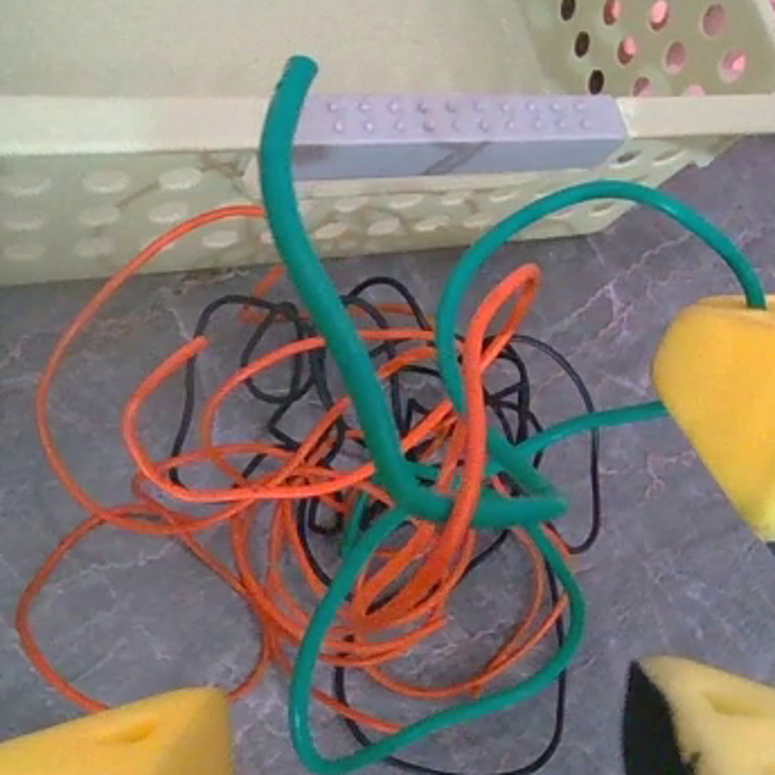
(1) The yellow-green basket at (449,125): offset from the fingertips, in the hand frame?
Solution: 0.4 cm to the right, 4.1 cm up, 10.9 cm forward
